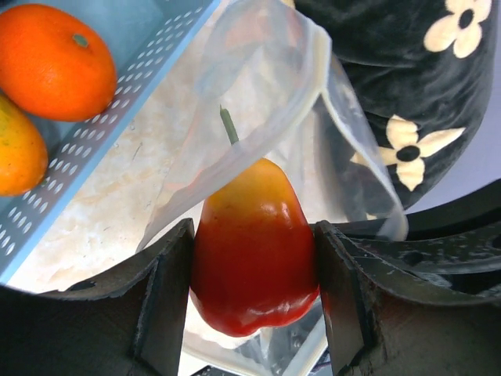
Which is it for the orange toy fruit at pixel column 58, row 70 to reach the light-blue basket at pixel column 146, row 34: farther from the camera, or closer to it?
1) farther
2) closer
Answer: 1)
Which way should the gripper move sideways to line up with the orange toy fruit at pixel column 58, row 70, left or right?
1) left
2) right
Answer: 1)
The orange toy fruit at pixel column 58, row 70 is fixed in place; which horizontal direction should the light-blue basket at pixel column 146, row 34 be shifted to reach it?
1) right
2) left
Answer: 2)
